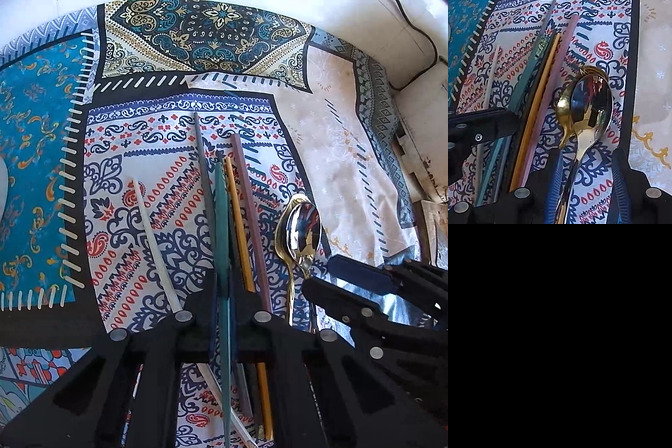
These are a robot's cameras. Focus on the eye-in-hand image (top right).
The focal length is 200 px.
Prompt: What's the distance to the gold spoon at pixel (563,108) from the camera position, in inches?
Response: Maybe 5.3 in.

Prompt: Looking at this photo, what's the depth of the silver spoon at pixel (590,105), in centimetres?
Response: Approximately 12.5 cm.

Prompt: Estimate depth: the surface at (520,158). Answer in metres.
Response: I'd say 0.152 m.

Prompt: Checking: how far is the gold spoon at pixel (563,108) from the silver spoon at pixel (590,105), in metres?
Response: I'd say 0.019 m.

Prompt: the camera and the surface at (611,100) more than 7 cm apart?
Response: yes

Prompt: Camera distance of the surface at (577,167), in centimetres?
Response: Approximately 13.2 cm.

